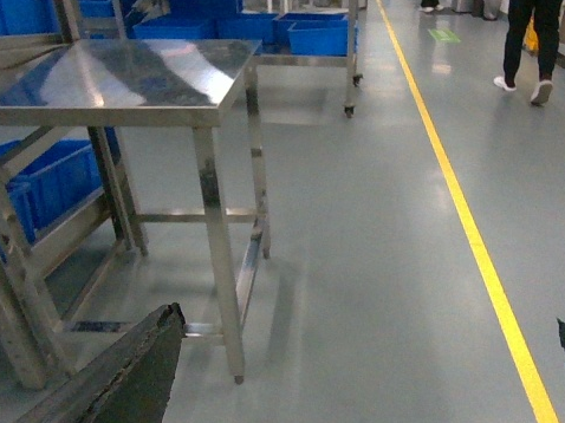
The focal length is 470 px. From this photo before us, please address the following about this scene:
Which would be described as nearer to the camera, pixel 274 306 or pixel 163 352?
pixel 163 352

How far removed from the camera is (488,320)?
4.723 feet

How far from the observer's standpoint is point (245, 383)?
4.272 ft

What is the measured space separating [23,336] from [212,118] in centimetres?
77.4

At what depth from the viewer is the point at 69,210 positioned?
161.7 centimetres

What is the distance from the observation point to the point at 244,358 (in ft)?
4.169

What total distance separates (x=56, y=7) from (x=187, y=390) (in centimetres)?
113.1

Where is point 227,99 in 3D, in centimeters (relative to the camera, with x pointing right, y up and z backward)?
(-10.7, 22.1, -95.5)

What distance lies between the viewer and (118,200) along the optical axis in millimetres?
1700

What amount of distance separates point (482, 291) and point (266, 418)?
843 mm

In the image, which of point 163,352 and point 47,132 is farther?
point 47,132

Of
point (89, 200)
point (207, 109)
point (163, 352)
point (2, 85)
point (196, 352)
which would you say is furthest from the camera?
point (89, 200)

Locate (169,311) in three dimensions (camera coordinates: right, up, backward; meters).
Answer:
(-0.022, -0.020, -0.096)

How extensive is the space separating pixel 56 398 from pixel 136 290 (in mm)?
1687

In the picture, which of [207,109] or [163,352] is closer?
[163,352]

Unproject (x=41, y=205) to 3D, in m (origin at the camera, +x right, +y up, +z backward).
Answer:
(-0.711, 0.019, -1.481)

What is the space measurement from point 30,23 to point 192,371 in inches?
42.10

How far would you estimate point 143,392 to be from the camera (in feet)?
0.279

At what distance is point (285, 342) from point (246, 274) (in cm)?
23.2

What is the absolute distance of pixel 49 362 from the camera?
1.318 meters

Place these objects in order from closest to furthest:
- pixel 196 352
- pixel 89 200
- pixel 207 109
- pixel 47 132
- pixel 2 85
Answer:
pixel 207 109
pixel 2 85
pixel 47 132
pixel 196 352
pixel 89 200

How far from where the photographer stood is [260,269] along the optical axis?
1733 mm

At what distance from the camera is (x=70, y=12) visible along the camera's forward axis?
1.421 meters
